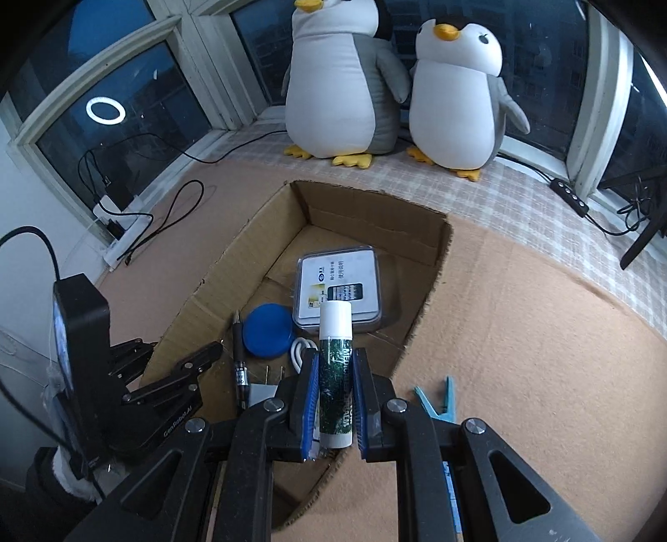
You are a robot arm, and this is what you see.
From the viewpoint of this photo, the spot at pixel [314, 215] is 10.7 in away.
The camera depth at the spot at pixel [295, 173] is 13.8 in.
Measured from the camera, the spot at pixel [158, 106] is 14.5 in away.
For the spot at pixel [353, 315] versus the spot at pixel [258, 427], the deeper object is the spot at pixel [353, 315].
Between the spot at pixel [209, 412] and the spot at pixel [462, 144], the one more in the foreground is the spot at pixel [209, 412].
The distance of the spot at pixel [158, 106] from the spot at pixel [462, 144] is about 24.3 in.
